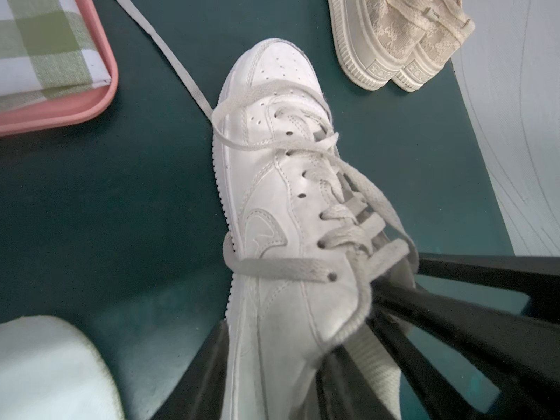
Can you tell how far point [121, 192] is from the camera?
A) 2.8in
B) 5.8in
B
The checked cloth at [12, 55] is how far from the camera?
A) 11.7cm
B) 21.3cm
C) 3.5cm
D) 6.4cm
A
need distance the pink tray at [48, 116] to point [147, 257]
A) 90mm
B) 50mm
A
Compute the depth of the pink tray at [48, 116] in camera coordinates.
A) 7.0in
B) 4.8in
B
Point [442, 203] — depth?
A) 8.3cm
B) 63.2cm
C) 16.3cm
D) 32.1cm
D
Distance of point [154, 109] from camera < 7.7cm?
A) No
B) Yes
A
